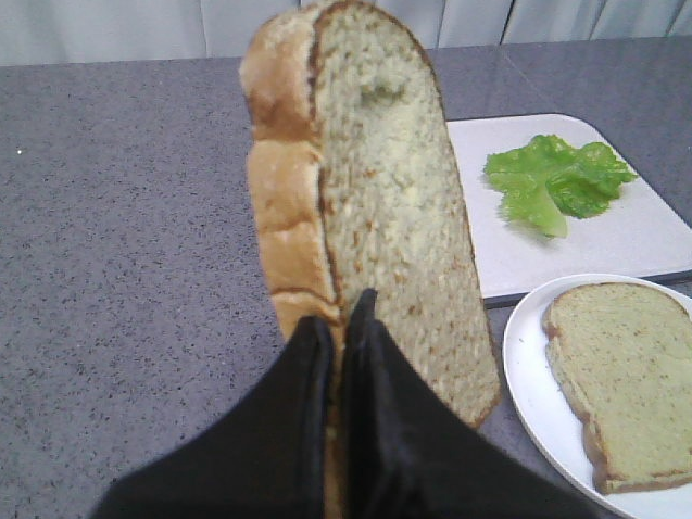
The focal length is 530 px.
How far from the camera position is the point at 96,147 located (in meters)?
0.517

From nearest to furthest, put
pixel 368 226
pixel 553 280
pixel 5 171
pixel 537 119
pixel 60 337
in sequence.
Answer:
pixel 368 226 < pixel 60 337 < pixel 553 280 < pixel 5 171 < pixel 537 119

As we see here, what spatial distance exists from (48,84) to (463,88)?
478 mm

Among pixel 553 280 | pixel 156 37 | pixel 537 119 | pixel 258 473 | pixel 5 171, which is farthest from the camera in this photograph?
pixel 156 37

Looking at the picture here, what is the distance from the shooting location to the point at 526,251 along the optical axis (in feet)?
1.452

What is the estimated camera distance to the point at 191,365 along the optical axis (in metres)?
0.357

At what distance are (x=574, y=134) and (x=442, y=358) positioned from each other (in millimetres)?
482

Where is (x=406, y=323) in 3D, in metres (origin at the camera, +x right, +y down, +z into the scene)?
(0.017, 0.018, 0.153)

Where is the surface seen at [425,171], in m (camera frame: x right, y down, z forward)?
(0.025, -0.028, 0.168)

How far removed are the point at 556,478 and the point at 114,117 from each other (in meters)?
0.513

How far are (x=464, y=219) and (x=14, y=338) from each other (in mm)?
322

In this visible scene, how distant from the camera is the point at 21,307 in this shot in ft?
1.247

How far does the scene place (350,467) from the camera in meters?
0.104

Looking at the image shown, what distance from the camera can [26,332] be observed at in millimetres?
366

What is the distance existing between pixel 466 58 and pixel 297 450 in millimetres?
716

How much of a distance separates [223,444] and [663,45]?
0.904 metres

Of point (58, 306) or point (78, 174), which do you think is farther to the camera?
point (78, 174)

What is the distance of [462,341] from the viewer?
0.616 feet

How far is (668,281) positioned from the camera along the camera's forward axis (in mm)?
428

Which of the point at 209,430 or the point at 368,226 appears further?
the point at 368,226

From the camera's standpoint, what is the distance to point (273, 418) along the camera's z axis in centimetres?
7.8

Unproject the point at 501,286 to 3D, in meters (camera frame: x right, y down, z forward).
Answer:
(0.120, 0.020, 0.412)

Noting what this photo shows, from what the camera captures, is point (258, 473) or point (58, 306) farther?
point (58, 306)
